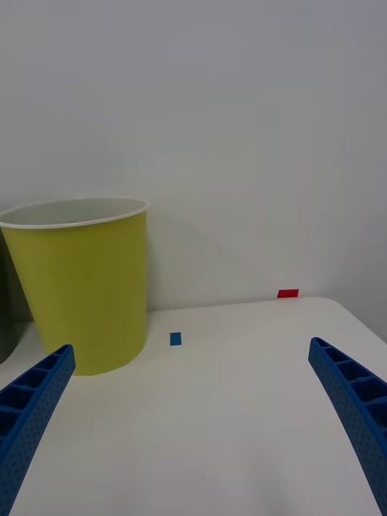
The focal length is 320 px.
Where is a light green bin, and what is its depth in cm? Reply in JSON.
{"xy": [85, 282], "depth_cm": 40.0}
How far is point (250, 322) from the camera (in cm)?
58.2
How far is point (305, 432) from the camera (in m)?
0.35
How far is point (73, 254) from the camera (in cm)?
37.8
